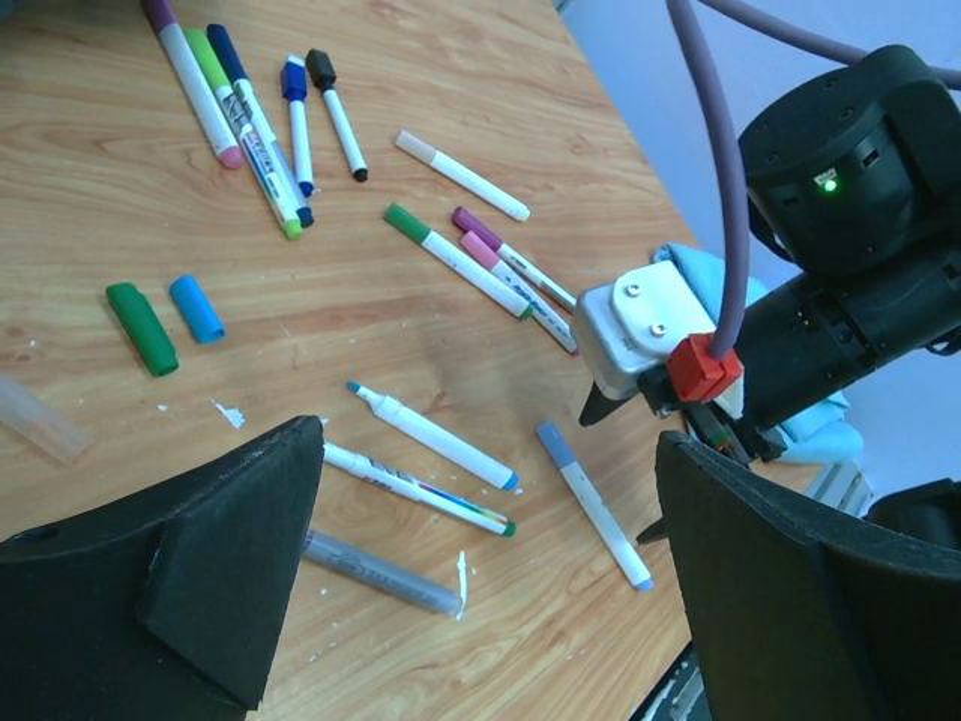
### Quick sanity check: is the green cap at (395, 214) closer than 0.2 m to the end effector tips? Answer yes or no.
no

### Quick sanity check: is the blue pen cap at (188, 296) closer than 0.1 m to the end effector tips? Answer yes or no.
no

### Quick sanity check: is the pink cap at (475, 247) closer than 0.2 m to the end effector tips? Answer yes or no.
no

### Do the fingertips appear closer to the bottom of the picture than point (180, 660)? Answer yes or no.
no

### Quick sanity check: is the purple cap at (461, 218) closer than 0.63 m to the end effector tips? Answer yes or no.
yes

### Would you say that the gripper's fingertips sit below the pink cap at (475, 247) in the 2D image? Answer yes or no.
yes

